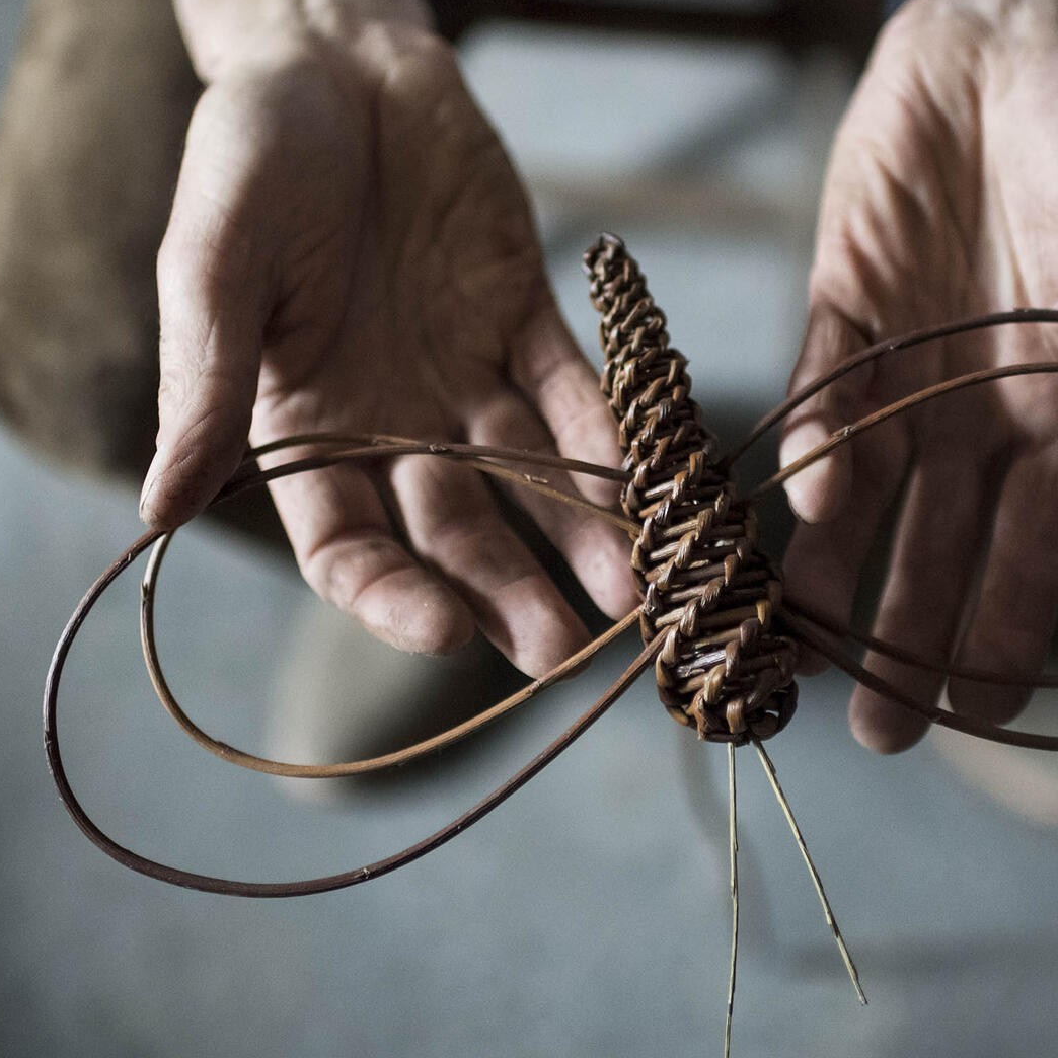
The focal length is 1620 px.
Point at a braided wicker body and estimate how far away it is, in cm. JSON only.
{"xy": [689, 528], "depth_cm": 35.5}
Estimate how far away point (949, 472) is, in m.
0.42
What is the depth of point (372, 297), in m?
0.43
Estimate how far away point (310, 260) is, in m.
0.41
